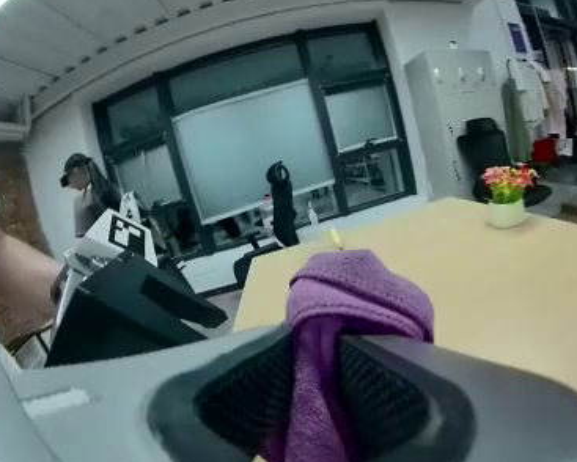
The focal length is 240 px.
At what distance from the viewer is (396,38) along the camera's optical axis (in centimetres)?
187.4

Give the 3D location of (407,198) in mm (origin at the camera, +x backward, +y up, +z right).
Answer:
(-2556, 367, 1389)

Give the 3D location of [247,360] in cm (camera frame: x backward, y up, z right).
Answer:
(-7.5, -4.3, -1.4)

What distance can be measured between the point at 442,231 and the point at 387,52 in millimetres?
2474

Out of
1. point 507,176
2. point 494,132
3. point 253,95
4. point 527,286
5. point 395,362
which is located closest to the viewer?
point 395,362

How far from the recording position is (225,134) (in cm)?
243.0

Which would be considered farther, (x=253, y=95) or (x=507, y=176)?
(x=253, y=95)

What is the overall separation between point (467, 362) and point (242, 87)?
2846mm

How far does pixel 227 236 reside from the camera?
269.8 centimetres

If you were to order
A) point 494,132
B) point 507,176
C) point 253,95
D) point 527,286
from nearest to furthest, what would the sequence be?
point 527,286
point 507,176
point 494,132
point 253,95

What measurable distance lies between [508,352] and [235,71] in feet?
9.71

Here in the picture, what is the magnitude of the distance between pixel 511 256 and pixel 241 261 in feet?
5.79

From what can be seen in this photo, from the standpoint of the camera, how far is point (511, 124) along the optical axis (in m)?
1.89

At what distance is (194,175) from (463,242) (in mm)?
2550

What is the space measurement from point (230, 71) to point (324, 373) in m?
2.92

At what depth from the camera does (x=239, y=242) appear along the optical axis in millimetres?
2671

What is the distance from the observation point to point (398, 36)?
187.0cm

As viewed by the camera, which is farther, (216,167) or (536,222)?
(216,167)

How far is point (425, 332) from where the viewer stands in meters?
0.09

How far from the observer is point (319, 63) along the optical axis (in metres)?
2.27

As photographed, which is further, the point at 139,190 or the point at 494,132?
the point at 139,190

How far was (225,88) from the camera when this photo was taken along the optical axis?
2342 mm

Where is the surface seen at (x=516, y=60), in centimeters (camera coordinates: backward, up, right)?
(-165.4, 198.8, 264.4)
